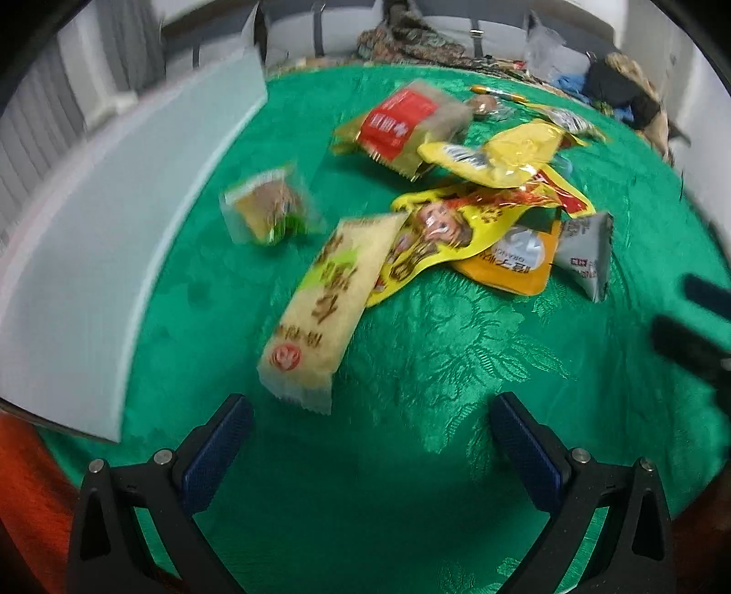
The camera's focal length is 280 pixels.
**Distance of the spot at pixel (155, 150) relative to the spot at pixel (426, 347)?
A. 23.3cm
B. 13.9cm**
A

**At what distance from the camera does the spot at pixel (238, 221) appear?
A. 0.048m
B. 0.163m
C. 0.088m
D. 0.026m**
B

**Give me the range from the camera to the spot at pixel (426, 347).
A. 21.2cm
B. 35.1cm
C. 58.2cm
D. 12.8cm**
D

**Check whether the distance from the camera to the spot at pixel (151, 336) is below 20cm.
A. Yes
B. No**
A

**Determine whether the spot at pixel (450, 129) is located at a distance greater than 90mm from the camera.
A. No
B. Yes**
B

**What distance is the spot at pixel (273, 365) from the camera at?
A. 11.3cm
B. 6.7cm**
A

